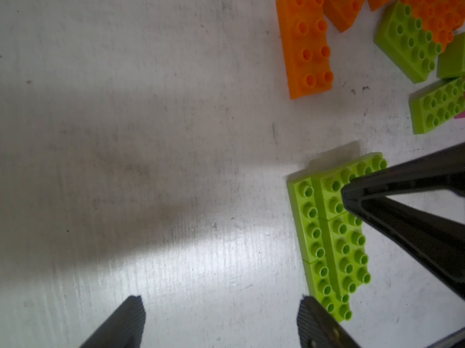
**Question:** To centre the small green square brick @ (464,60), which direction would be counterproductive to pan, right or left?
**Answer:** left

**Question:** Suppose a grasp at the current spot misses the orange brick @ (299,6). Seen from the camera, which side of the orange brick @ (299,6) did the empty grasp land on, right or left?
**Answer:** left

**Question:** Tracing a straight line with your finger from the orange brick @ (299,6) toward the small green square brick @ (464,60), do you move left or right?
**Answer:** right

